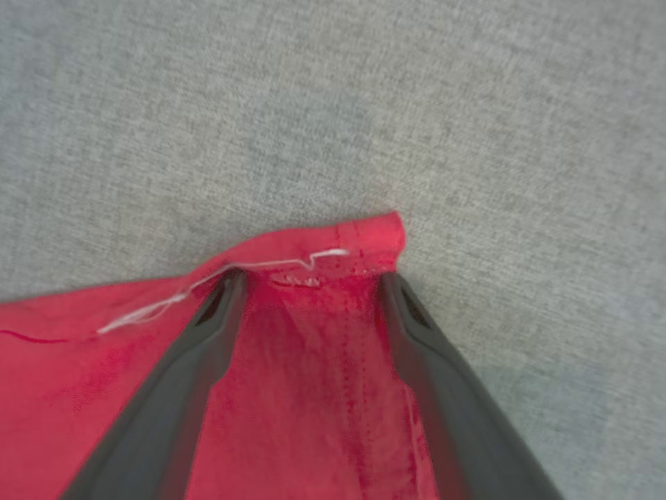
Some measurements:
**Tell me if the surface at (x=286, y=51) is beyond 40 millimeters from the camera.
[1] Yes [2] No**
[1]

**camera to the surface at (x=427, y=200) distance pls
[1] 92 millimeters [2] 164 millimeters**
[1]

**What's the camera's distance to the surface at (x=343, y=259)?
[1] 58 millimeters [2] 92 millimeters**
[2]

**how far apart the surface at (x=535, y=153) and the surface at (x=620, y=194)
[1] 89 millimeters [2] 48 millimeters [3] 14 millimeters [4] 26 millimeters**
[4]

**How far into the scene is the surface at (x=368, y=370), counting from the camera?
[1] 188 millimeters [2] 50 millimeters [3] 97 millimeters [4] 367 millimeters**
[3]

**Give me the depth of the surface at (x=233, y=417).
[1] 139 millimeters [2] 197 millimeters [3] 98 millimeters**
[3]

